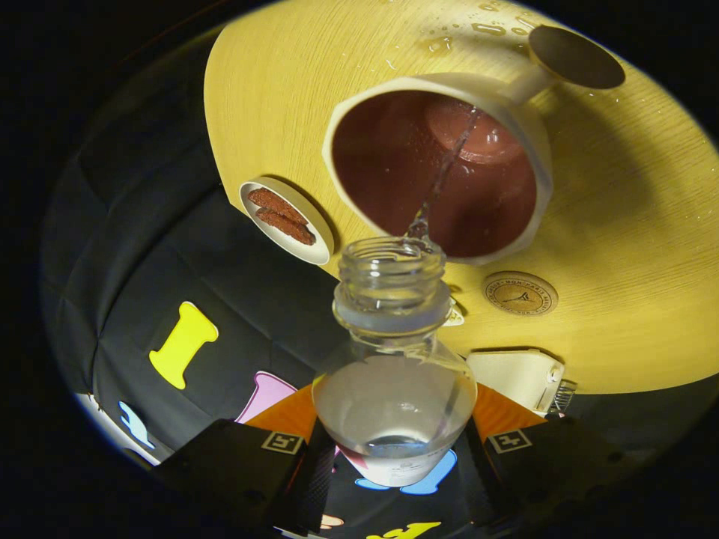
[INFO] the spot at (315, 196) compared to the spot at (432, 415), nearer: the spot at (432, 415)
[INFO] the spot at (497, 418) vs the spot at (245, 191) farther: the spot at (245, 191)
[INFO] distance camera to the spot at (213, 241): 71.4 cm
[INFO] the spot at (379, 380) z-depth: 8.3 cm
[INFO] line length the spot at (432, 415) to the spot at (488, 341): 41.7 cm
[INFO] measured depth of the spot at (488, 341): 41.2 cm
